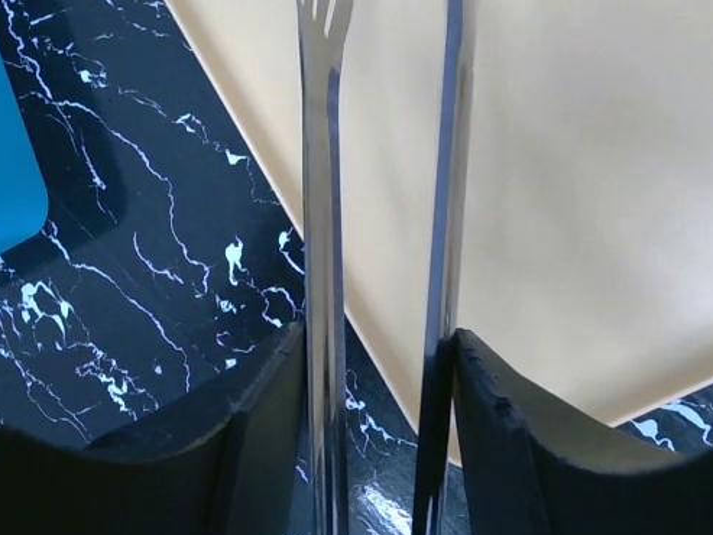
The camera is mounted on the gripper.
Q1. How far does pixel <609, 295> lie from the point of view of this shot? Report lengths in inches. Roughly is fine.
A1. ~8 in

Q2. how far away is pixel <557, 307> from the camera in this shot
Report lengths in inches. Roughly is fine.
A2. ~9 in

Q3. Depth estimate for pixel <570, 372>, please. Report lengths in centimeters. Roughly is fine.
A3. ~22 cm

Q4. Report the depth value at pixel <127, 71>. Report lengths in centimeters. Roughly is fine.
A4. ~30 cm

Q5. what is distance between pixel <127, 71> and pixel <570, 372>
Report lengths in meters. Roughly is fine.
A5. ~0.26 m

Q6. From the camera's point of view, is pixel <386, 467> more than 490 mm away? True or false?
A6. false

